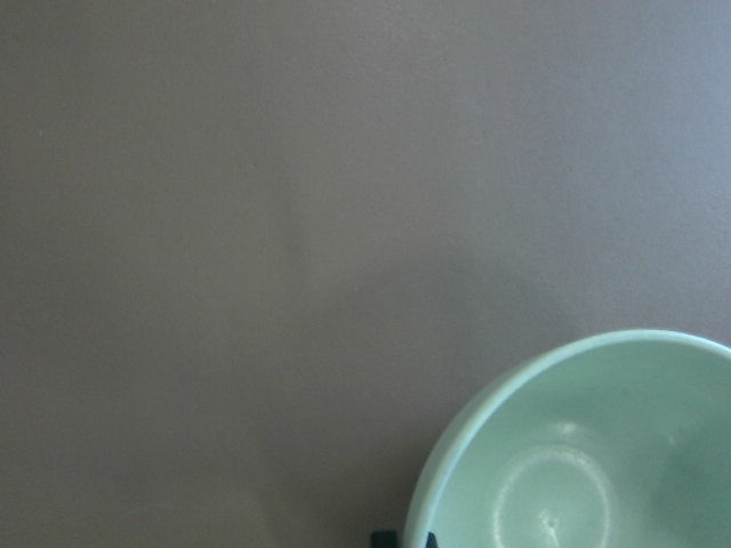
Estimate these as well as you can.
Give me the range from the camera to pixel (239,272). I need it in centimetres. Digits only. 18.5
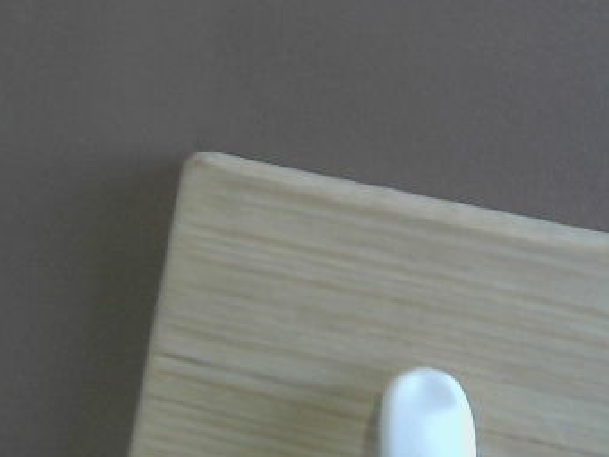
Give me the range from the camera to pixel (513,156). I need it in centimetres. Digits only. 17.4
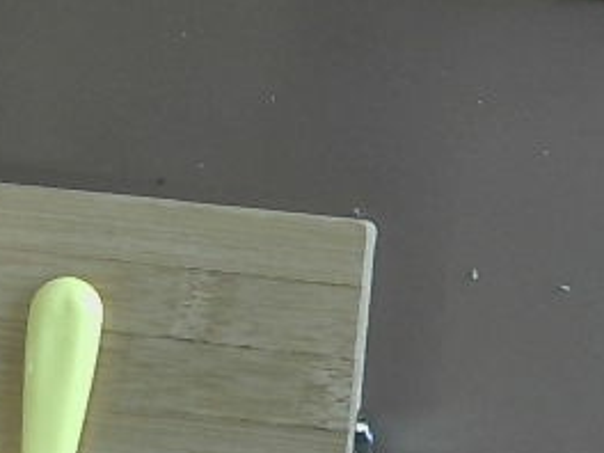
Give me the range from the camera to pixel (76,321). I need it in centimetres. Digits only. 33.2
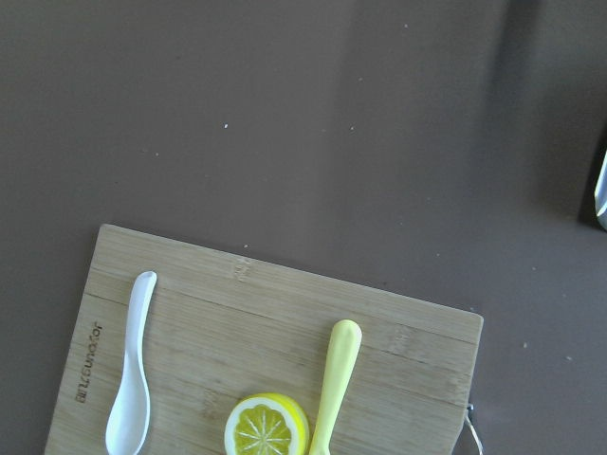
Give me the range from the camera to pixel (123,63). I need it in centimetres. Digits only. 42.9
